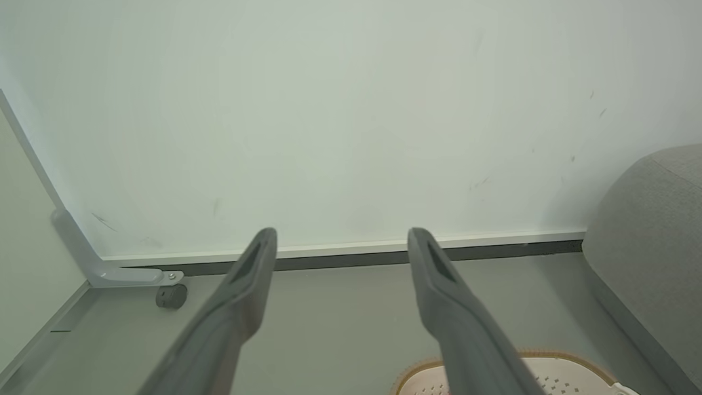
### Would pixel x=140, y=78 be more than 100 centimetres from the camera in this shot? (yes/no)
no

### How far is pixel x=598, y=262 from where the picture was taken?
58.4 centimetres

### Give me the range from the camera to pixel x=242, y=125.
60.9 centimetres

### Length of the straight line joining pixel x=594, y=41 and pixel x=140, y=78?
78.1 centimetres

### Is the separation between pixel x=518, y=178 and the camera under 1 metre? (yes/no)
yes

